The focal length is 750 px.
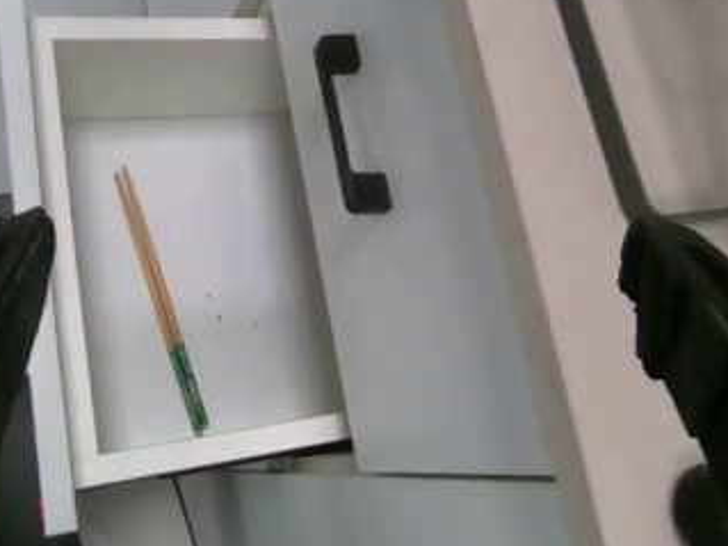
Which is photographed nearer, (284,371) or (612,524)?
(612,524)

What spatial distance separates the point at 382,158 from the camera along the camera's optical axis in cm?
37.8

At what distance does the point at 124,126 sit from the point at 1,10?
184 millimetres

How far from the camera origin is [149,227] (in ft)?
2.013

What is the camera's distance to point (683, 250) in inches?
4.29

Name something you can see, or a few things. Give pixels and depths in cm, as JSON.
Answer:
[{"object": "open white drawer", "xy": [227, 183], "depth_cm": 64.4}]

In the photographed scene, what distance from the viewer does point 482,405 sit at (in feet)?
1.040

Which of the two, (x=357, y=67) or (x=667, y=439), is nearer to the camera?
(x=667, y=439)

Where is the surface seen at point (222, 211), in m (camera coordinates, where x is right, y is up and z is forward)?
(-0.126, 0.053, 0.637)

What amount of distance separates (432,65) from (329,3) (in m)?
0.126

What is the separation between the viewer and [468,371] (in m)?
0.324

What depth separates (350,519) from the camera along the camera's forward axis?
0.470 m

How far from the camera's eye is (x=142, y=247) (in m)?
0.608

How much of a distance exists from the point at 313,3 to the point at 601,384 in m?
0.292

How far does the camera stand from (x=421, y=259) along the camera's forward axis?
35.4 centimetres

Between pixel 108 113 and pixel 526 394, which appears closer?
pixel 526 394

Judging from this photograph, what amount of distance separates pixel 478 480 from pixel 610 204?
0.437ft

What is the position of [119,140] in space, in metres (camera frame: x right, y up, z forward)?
(-0.215, 0.115, 0.623)
